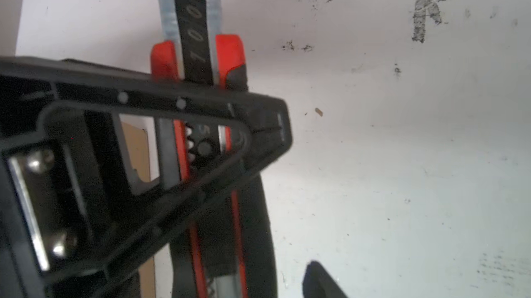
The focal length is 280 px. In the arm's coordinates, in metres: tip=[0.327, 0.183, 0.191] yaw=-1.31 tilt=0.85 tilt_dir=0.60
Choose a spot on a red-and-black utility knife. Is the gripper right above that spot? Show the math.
Red-and-black utility knife: pixel (209, 264)
Where the gripper would land: (220, 275)
Offset right in the picture ~ -0.003 m
Offset up in the picture ~ 0.004 m
Picture right, in the arm's axes = (cos(yaw), sin(yaw)) = (cos(-1.31), sin(-1.31)) = (0.258, -0.966)
Picture up, in the arm's axes = (-sin(yaw), cos(yaw)) = (0.966, 0.258)
Move = offset right * picture right + offset up * picture up = -0.003 * (0.258, -0.966) + 0.004 * (0.966, 0.258) = (0.003, 0.004) m
New position = tip + move = (0.327, 0.183) + (0.003, 0.004) = (0.330, 0.187) m
Distance to move = sqrt(0.003**2 + 0.004**2) = 0.005 m
Lined up (within 0.02 m)? 0.005 < 0.02, so yes
